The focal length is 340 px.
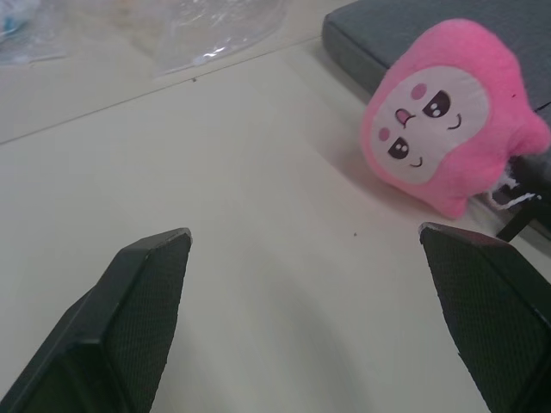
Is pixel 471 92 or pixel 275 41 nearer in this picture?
pixel 471 92

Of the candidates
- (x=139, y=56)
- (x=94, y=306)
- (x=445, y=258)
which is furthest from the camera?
(x=139, y=56)

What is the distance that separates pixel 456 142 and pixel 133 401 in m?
0.174

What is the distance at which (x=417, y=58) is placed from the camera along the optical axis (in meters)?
0.175

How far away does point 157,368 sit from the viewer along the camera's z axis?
2.86 inches

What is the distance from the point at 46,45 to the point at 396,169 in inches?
14.04

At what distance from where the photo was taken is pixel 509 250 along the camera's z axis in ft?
0.239

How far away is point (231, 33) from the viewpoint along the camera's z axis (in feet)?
1.070

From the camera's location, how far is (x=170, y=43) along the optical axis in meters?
0.299

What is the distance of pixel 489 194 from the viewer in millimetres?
207

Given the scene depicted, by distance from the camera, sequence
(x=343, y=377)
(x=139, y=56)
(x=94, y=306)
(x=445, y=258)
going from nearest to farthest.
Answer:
(x=94, y=306) < (x=445, y=258) < (x=343, y=377) < (x=139, y=56)

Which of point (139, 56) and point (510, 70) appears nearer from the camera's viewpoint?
point (510, 70)

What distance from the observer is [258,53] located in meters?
0.326

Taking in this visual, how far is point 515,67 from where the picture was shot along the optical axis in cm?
16.1

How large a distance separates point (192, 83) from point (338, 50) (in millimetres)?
132

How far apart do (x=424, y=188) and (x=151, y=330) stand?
17.1cm

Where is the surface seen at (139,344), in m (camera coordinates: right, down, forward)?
(-0.026, 0.027, 0.065)

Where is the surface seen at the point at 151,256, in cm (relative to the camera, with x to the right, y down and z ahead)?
(-2.7, 1.1, 7.3)

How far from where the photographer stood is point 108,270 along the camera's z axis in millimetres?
69

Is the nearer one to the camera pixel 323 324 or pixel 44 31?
pixel 323 324

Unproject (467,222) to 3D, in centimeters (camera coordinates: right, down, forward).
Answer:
(11.4, 1.0, 19.9)

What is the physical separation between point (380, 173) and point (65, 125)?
0.238 meters
